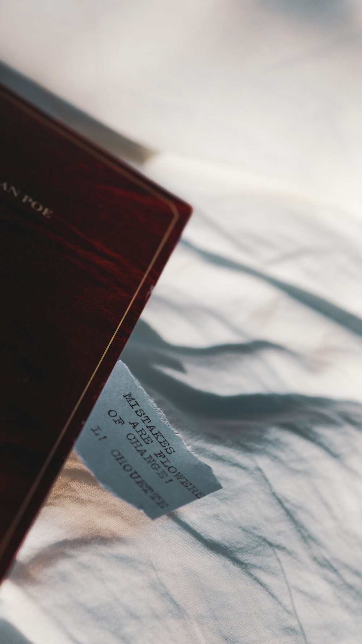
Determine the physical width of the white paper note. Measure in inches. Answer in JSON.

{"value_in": 1.0}

